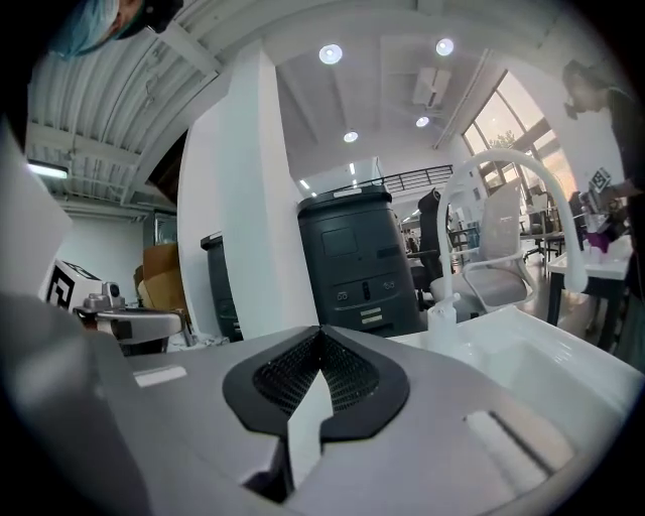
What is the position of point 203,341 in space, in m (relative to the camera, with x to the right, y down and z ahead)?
(-0.510, 0.378, 0.495)

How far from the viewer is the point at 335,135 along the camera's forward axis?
4.412m

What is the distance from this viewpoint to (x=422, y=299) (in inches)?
46.22

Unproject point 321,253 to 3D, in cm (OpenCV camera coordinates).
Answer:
(-0.4, 0.4, 69.8)

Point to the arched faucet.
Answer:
(545, 174)

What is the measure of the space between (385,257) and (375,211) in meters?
0.228

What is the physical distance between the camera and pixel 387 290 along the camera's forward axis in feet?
2.215

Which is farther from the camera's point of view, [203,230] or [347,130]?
[347,130]

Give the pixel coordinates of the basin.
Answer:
(528, 358)

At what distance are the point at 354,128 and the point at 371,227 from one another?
536.3 centimetres

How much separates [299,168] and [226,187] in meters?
5.749

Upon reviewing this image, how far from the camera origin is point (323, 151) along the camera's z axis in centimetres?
495.9

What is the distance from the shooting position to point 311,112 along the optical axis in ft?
11.868

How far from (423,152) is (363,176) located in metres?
2.461

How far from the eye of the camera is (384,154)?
15.722 ft

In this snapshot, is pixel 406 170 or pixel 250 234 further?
pixel 406 170

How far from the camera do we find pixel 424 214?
4.180ft

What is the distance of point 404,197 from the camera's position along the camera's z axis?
473.7 cm

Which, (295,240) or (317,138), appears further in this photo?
(317,138)
